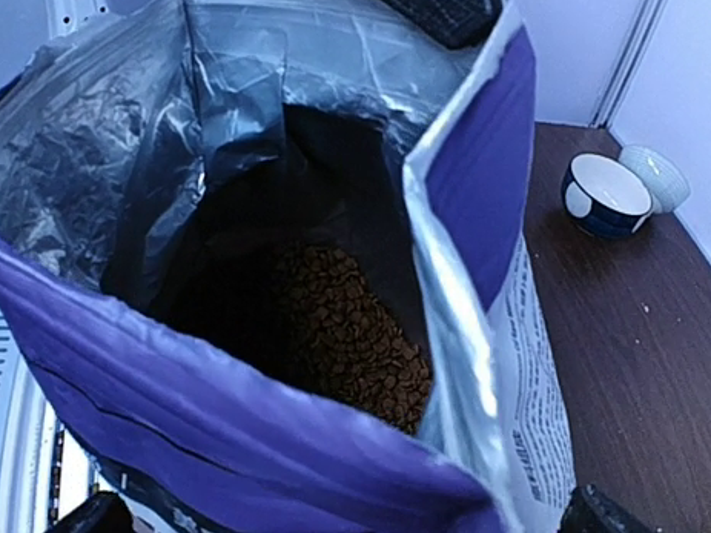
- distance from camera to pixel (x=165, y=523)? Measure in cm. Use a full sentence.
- Relative to the camera, pixel (x=165, y=523) sits at a depth of 11.6 cm.
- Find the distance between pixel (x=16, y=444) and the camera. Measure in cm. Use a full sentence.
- The photo places pixel (x=16, y=444) at a depth of 31.0 cm.
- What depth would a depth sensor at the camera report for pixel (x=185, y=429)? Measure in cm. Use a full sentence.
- Measured from the camera, pixel (x=185, y=429) is 7.7 cm away.
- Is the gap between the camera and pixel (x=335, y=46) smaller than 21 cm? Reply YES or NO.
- YES
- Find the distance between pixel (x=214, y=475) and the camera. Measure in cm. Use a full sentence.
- Along the camera's viewing axis, pixel (x=214, y=475) is 8.6 cm out.
